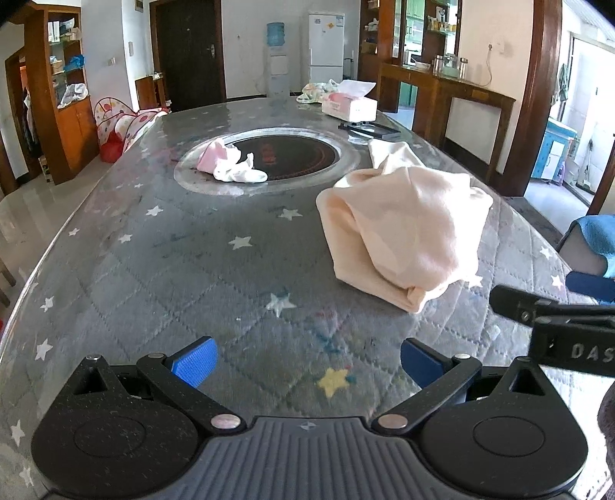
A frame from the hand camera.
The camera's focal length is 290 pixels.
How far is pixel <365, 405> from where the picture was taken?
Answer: Approx. 164 millimetres.
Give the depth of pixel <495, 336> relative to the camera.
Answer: Approx. 197 millimetres.
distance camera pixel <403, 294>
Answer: Approx. 218 millimetres.
